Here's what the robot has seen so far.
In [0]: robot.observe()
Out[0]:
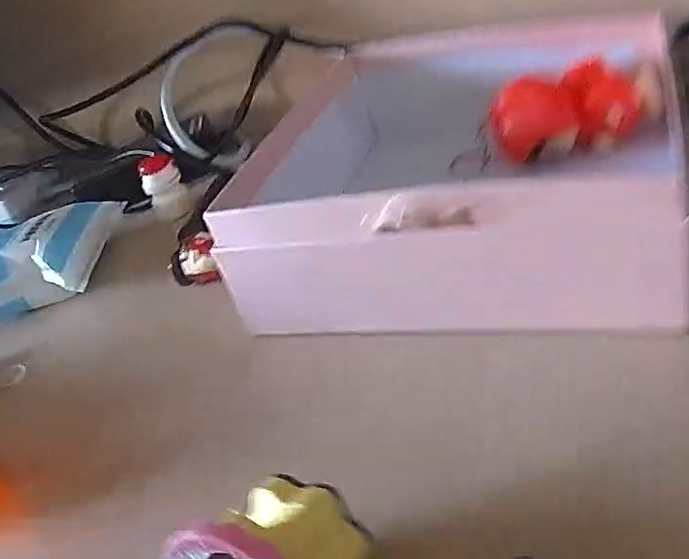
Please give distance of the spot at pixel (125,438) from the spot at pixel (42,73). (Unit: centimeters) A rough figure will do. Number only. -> 42
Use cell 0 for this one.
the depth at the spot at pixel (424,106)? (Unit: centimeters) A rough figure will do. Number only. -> 45
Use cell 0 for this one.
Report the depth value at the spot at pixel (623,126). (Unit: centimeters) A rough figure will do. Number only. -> 38
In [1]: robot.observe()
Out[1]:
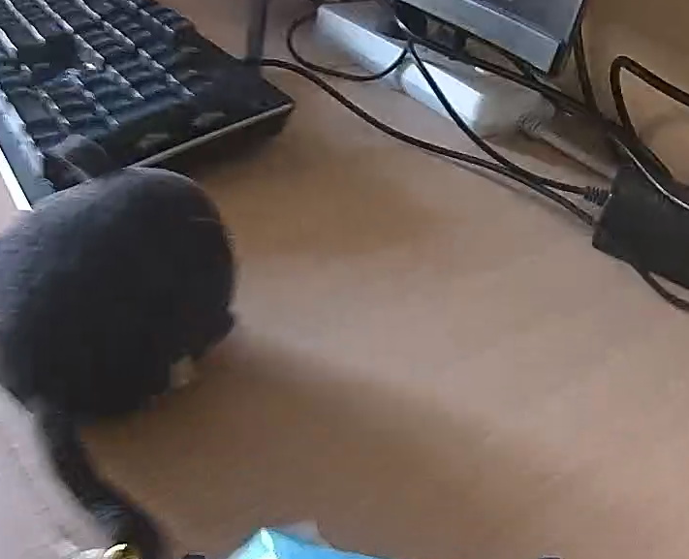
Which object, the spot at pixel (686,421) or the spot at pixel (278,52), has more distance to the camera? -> spot at pixel (278,52)
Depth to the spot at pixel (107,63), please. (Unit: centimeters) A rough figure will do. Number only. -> 37
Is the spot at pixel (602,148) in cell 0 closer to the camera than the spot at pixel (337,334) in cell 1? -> Nope
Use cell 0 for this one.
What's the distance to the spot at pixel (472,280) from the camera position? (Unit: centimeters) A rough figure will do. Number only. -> 29
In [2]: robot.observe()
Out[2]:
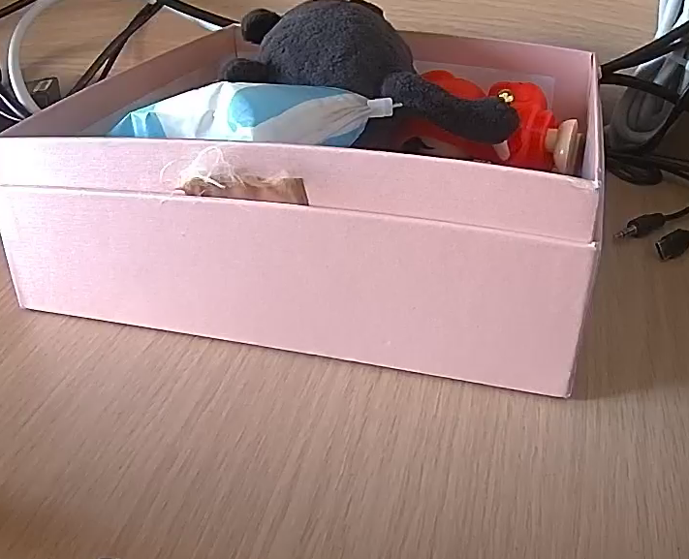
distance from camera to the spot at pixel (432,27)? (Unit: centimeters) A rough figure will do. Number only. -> 41
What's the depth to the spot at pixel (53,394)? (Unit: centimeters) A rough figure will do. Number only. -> 22
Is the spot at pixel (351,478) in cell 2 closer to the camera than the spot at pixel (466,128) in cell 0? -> Yep
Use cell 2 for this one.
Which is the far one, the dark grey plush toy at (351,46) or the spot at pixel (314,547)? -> dark grey plush toy at (351,46)
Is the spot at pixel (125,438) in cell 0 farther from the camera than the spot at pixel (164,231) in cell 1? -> Yep
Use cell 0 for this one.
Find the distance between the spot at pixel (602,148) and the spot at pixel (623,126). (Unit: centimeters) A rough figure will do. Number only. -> 2
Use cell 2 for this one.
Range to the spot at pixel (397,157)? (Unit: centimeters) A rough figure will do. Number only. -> 20
